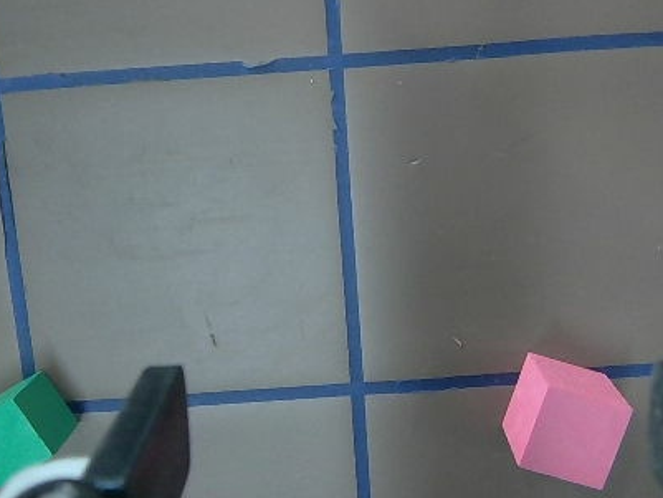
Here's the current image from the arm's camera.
Input: is the pink cube at (567, 417) thinner than 20 centimetres across
Reply YES or NO.
Output: YES
Input: Compute the norm of the vector from the green cube at (15, 432) to the pink cube at (567, 417). Use centimeters. A rough figure will do. Digits only.
Output: 37
Input: Need depth of the green cube at (15, 432) from the camera. Use centimeters. A rough figure will do. Digits only.
Output: 52
Input: Find the distance between the pink cube at (567, 417) and the camera. Use centimeters. A rough figure will do. Digits only.
Output: 50
